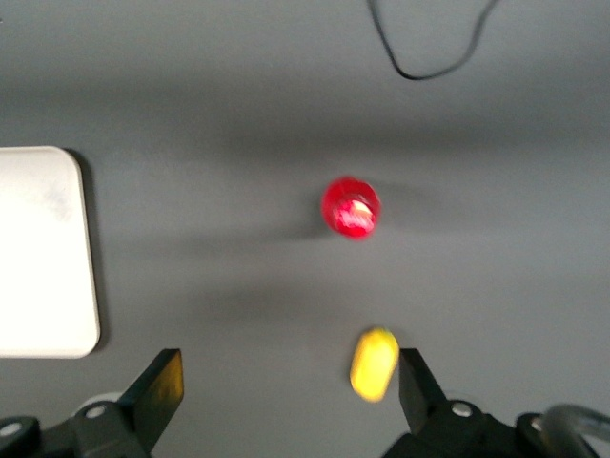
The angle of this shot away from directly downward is 9°.
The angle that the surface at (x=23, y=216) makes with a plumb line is 89°.
